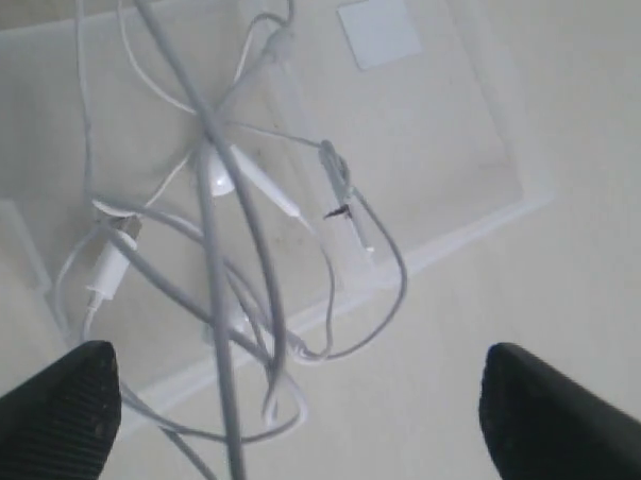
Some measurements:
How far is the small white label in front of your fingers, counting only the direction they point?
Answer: about 12.0 centimetres
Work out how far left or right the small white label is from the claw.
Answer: right 3.1 centimetres
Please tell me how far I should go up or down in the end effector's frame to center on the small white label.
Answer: up 7.7 centimetres
